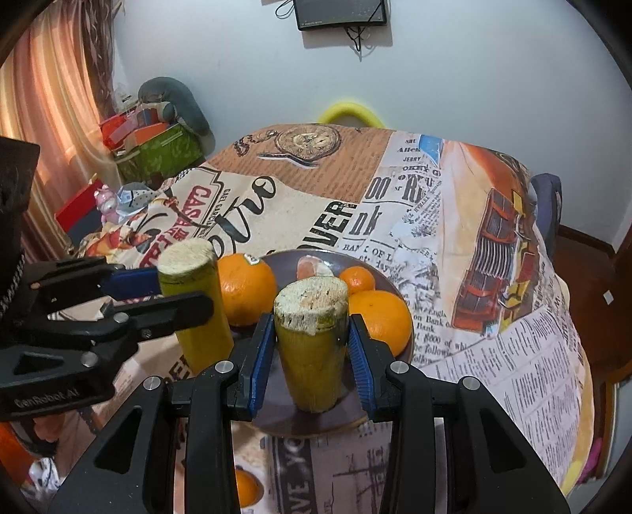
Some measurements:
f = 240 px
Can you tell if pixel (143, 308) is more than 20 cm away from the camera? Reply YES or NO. NO
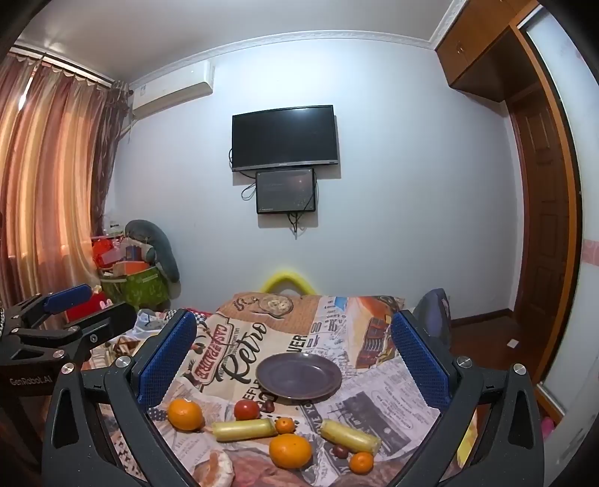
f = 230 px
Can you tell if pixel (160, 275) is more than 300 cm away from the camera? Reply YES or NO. NO
